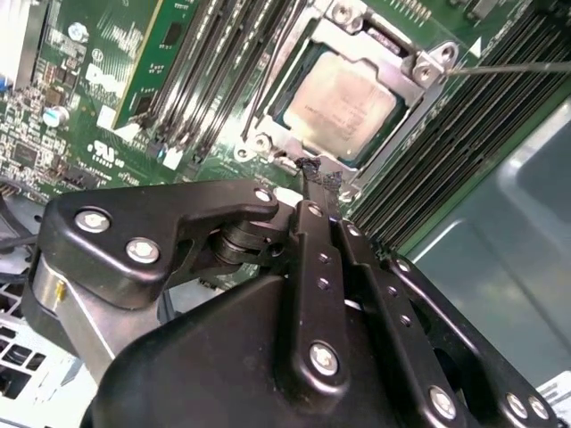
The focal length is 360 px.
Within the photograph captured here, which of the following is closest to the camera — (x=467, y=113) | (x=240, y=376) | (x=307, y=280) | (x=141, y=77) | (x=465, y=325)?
(x=240, y=376)

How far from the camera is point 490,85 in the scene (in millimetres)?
165

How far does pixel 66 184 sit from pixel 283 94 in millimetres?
136

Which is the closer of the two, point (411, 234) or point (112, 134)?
point (112, 134)

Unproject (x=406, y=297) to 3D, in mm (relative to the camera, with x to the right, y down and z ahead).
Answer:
(33, 23, 97)

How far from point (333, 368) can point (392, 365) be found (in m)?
0.018

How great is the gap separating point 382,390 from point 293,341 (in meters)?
0.023

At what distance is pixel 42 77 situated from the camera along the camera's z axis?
17.3cm

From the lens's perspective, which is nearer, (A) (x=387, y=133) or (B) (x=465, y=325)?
(B) (x=465, y=325)

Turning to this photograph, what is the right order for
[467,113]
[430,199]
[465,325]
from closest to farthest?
1. [465,325]
2. [467,113]
3. [430,199]

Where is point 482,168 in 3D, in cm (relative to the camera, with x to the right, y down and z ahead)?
(10.6, -2.3, 18.8)

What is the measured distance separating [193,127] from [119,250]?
12.3cm

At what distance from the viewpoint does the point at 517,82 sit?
164 millimetres

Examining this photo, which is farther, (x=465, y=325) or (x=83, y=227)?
(x=465, y=325)

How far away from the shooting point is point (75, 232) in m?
0.066

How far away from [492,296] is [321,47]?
0.134 metres

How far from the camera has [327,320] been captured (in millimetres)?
72

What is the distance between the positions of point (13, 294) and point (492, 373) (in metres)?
0.267

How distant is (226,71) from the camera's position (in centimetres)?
16.5

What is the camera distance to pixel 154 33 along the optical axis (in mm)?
134

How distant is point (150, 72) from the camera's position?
0.149 metres

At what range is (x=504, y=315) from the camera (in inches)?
5.78

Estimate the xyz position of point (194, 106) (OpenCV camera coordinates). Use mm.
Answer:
(-44, -52, 174)
